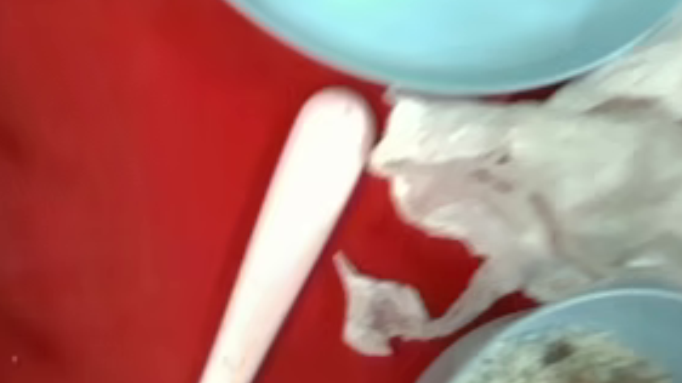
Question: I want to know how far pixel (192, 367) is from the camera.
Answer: 21.2cm

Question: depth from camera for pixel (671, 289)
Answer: 19.4cm

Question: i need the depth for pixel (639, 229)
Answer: 20.1cm

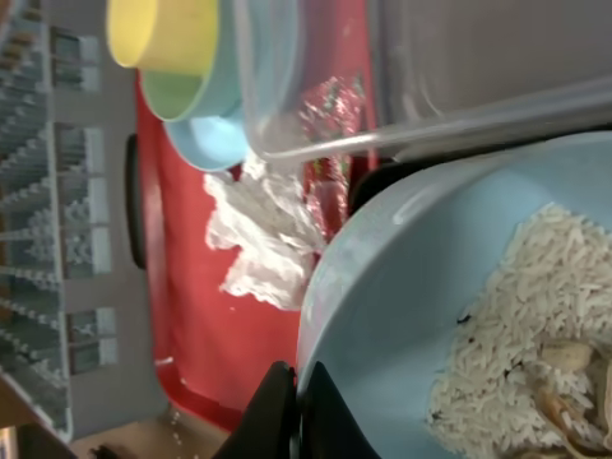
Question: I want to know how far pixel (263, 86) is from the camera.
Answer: 31.5cm

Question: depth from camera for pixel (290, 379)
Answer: 8.4cm

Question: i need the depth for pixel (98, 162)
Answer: 41.9cm

